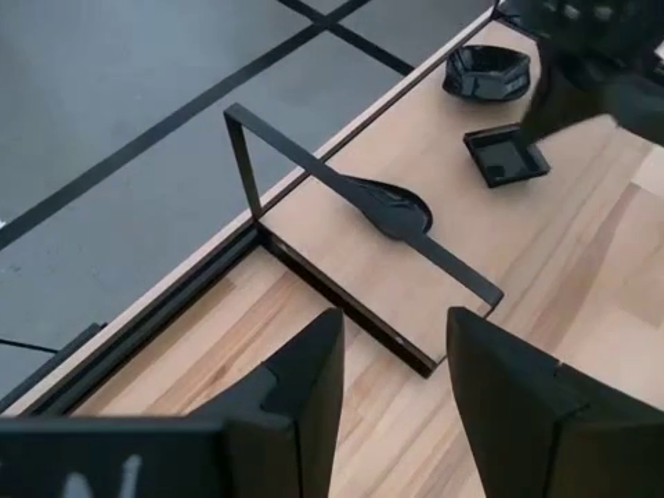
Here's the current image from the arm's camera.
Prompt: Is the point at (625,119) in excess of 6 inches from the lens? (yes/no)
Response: yes

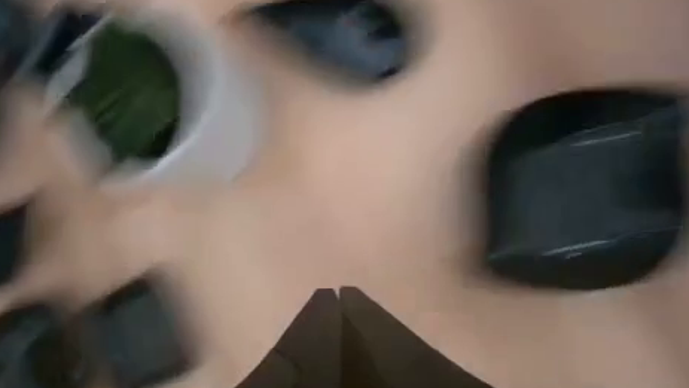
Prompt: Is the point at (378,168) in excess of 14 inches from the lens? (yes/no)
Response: no

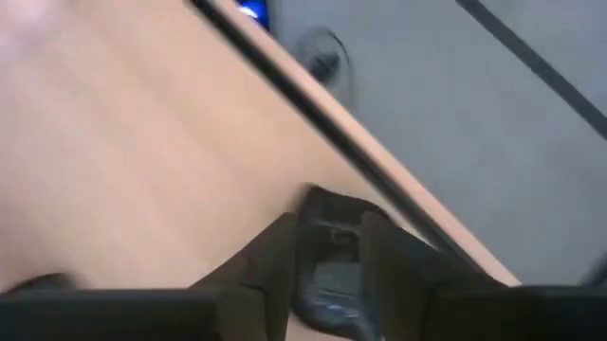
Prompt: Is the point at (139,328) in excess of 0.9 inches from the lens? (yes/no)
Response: yes

